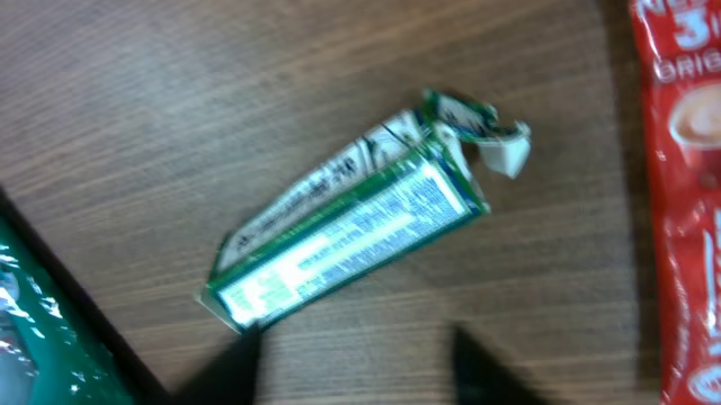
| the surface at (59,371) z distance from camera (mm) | 183 |
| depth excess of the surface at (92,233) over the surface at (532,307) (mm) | 40 |
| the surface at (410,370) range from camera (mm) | 151 |
